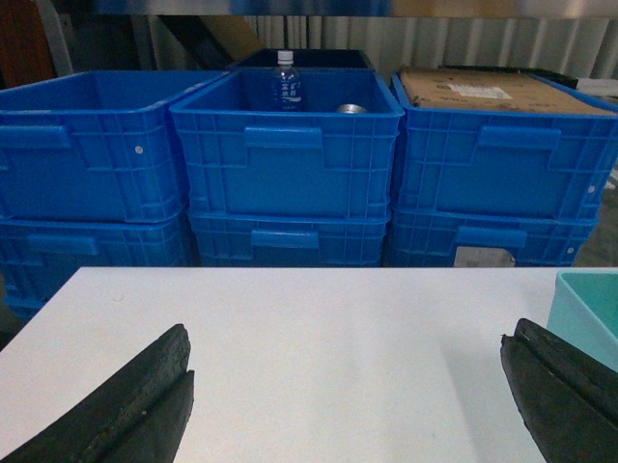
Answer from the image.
what depth is the spot at <516, 288> at
A: 17.6 centimeters
B: 25.4 centimeters
C: 36.8 centimeters
D: 53.2 centimeters
D
What's the z-distance of the spot at <102, 420> from the camera?
A: 6.6 centimeters
B: 10.2 centimeters
A
Depth order question: does the spot at <402, 331> come after the spot at <140, 43> going away from the camera?
A: No
B: Yes
A
the spot at <203, 56> further from lens than the spot at <515, 206>
A: No
B: Yes
B
i need the depth for the spot at <424, 311>
A: 89.9 centimeters
B: 163.9 centimeters
C: 27.0 centimeters
D: 49.3 centimeters
D
I need the actual distance from the spot at <516, 288> to the spot at <515, 206>, not the on-screen one.
A: 14.1 centimeters
B: 28.4 centimeters
A
